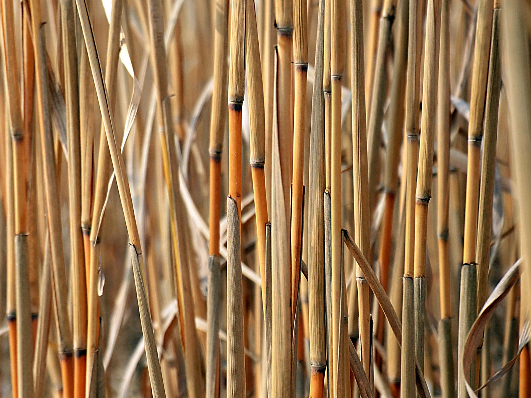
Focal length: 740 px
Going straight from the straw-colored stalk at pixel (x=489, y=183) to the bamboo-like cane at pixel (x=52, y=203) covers 28.5 cm.
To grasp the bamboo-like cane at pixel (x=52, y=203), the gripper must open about 0.6 cm.
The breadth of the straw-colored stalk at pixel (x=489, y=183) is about 0.7 cm.
